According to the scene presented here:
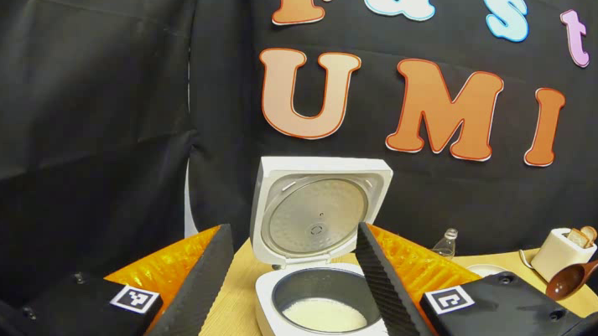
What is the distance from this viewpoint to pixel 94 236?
54.1cm

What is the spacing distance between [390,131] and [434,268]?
2.407ft

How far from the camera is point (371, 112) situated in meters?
0.78

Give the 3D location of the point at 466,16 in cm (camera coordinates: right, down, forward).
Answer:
(56.0, -52.2, 61.0)

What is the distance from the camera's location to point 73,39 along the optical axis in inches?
14.45

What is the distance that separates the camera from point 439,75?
2.242 ft

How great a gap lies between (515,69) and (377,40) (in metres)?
0.49

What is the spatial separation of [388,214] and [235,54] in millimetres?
835

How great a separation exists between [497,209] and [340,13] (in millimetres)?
926

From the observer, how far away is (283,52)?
807mm

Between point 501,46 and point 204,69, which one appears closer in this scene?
point 501,46

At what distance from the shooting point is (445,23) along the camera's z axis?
2.100 feet

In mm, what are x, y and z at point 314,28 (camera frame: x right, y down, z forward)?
(56, -512, 765)

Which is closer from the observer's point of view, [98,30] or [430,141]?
[98,30]

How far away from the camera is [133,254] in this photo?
2.318 feet

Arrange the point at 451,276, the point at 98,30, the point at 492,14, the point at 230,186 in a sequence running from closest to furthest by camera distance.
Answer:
the point at 451,276 < the point at 98,30 < the point at 492,14 < the point at 230,186

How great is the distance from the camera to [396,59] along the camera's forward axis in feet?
2.35
